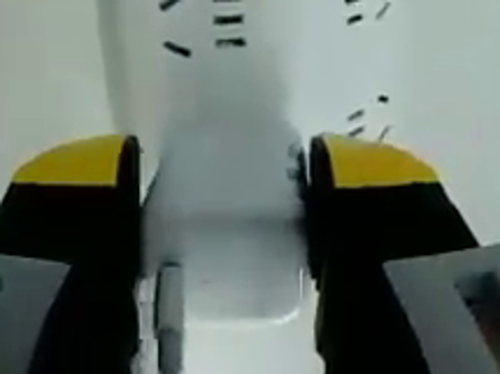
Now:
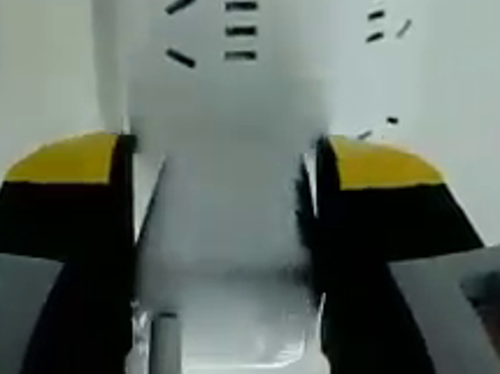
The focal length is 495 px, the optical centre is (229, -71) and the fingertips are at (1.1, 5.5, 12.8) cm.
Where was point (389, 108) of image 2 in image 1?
[378, 85]
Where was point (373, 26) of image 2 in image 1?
[351, 9]
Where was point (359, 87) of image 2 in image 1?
[344, 66]
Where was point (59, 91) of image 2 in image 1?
[64, 88]
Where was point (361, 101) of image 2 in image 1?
[349, 80]
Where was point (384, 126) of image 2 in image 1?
[376, 105]
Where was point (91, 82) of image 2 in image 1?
[99, 79]
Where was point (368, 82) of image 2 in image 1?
[353, 61]
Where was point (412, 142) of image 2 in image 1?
[405, 136]
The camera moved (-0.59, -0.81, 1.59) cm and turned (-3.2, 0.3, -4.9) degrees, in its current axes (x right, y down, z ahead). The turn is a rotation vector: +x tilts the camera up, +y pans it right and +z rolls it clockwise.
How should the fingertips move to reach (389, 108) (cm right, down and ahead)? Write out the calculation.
In image 1: (378, 85)
Lens distortion: significant, but it mostly cancels in the depth
Without the rotation = (378, 85) rotated by (3.2, -0.3, 4.9) degrees = (360, 67)
Disparity in y = 67 − 108 = -41 px
Pixels from centre = 67 − (-71) = 138 px
Depth = (focal length × move down − pixels from centre × move ahead) / disparity = (495 × (-0.81) − 138 × 1.59) / (-41) = (-400.95 − 219.42) / (-41) = -620.37 / (-41) = 15.1 cm
Right of the camera ≈ 5.3 cm
Down from the camera ≈ 6.0 cm
Offset = (right, down, depth) − fingertips = (5.3, 6.0, 15.1) − (1.1, 5.5, 12.8) = (4.2, 0.5, 2.3) cm
Between the fingers? no
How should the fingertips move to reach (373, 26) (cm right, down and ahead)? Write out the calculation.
In image 1: (351, 9)
Lens distortion: small
Without the rotation = (351, 9) rotated by (3.2, -0.3, 4.9) degrees = (341, -9)
Disparity in y = -9 − 26 = -35 px
Pixels from centre = -9 − (-71) = 62 px
Depth = (focal length × move down − pixels from centre × move ahead) / disparity = (495 × (-0.81) − 62 × 1.59) / (-35) = (-400.95 − 98.58) / (-35) = -499.53 / (-35) = 14.3 cm
Right of the camera ≈ 4.3 cm
Down from the camera ≈ 3.0 cm
Offset = (right, down, depth) − fingertips = (4.3, 3.0, 14.3) − (1.1, 5.5, 12.8) = (3.2, -2.5, 1.5) cm
Between the fingers? no
